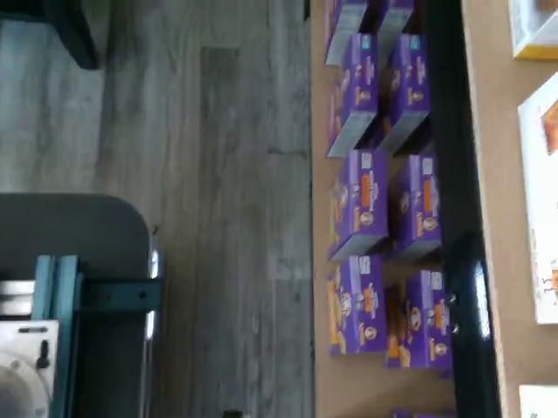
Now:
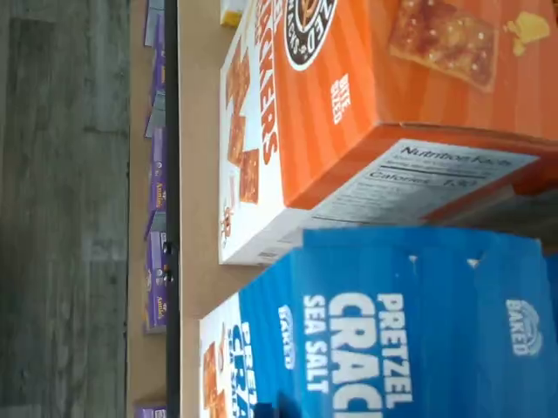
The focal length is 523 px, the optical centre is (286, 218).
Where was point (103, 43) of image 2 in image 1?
[283, 66]
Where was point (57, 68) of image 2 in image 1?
[242, 92]
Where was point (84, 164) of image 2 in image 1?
[268, 184]
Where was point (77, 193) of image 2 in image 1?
[262, 212]
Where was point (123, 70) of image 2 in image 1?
[302, 91]
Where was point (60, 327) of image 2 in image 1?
[250, 342]
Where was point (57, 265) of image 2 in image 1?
[247, 281]
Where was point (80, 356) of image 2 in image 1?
[269, 372]
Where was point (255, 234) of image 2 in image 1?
out of view
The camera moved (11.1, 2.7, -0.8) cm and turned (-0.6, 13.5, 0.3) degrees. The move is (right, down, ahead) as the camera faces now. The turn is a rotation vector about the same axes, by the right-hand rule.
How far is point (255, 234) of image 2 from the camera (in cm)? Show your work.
Same point in image 1: out of view, so can't triangulate
Estimated depth ≈ 25.6 cm
